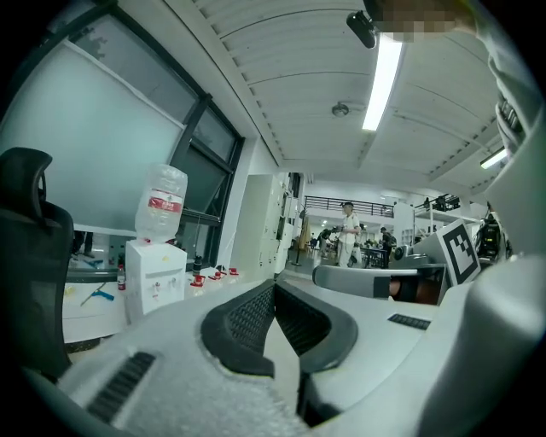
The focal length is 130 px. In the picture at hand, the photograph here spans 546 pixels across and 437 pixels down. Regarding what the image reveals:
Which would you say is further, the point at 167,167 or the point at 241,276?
the point at 241,276

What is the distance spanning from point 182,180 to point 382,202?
20.739 ft

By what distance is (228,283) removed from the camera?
134.7cm

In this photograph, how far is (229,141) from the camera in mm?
1971

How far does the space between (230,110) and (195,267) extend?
84.27 inches

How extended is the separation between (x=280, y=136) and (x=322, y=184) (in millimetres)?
3132

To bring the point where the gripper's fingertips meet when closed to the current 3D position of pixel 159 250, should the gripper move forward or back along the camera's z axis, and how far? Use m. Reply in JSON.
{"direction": "forward", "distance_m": 0.446}

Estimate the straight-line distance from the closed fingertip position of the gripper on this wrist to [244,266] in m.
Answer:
1.683

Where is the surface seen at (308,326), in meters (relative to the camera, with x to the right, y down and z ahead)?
(0.023, 0.069, 0.065)

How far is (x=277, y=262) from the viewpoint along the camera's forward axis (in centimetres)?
239.7

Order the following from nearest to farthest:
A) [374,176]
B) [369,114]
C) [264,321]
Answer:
[264,321], [369,114], [374,176]

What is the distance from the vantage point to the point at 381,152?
192.7 cm

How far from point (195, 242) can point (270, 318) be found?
224.9 cm

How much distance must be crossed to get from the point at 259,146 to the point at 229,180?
84.8cm

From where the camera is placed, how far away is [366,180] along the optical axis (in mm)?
2510

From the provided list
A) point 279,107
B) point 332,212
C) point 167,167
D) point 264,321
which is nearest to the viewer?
point 264,321

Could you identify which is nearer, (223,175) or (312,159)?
(223,175)

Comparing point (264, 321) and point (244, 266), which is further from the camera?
point (244, 266)

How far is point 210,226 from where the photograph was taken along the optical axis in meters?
1.910

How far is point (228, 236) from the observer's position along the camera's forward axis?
1797 mm

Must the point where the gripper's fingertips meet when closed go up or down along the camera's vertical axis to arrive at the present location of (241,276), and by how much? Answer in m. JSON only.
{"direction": "down", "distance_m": 0.718}

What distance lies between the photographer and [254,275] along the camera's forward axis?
1.569 metres

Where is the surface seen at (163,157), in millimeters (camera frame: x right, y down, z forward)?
(-1094, -601, 1000)

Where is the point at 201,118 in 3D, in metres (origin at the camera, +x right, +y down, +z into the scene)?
(-0.940, -1.323, 1.344)

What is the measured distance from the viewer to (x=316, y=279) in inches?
4.93

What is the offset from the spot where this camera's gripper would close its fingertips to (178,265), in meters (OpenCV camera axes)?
(-0.579, 0.245, 0.550)

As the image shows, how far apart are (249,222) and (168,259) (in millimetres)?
1186
